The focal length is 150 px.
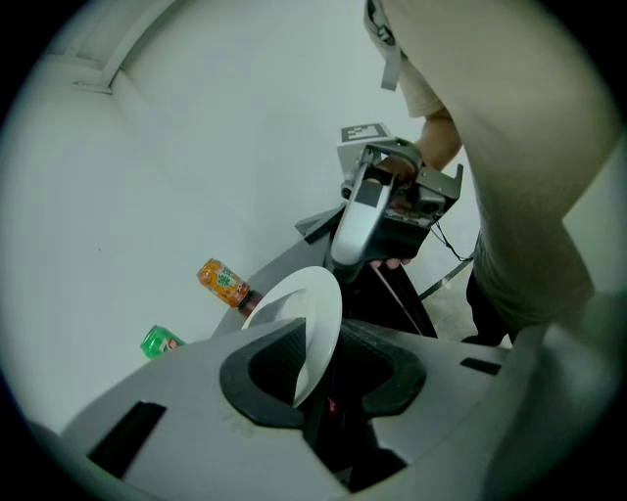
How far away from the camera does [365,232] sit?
0.12 metres

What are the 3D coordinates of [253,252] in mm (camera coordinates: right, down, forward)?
(-308, 17, 680)

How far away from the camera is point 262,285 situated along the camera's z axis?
1.011ft

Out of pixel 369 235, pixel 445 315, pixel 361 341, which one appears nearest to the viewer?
pixel 361 341

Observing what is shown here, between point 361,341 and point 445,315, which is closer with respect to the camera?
point 361,341

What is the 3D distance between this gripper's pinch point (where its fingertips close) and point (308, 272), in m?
0.04

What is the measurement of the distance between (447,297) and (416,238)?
111.2 cm

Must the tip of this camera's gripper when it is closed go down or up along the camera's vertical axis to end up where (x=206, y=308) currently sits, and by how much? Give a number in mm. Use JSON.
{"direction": "down", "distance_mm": 130}

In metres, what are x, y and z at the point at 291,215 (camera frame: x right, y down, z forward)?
(-0.112, -0.147, 0.630)

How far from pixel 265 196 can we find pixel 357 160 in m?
0.53

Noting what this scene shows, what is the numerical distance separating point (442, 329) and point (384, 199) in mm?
1119

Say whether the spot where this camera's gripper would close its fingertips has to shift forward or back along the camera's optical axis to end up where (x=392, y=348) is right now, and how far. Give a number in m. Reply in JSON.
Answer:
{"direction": "back", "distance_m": 0.051}

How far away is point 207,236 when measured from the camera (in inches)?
21.27

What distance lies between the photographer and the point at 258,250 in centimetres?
67.7

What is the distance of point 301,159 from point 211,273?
0.52 m

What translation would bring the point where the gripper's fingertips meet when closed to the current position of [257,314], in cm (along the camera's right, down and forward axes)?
(-7.0, 1.4, 2.9)

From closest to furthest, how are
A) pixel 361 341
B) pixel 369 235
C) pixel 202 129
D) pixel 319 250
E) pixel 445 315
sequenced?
pixel 361 341 → pixel 369 235 → pixel 319 250 → pixel 202 129 → pixel 445 315

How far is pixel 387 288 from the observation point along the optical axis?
1.198ft

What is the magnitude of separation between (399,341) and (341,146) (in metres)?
0.18

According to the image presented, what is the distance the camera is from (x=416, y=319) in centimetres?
44.5

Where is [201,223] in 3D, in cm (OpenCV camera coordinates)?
(-49.9, -11.2, 53.9)

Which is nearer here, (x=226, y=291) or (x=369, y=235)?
(x=369, y=235)

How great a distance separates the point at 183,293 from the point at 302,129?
711mm

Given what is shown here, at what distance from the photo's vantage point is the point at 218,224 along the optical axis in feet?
2.00

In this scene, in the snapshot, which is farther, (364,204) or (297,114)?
(297,114)

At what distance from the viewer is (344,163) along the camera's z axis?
0.17m

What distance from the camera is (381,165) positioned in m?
0.14
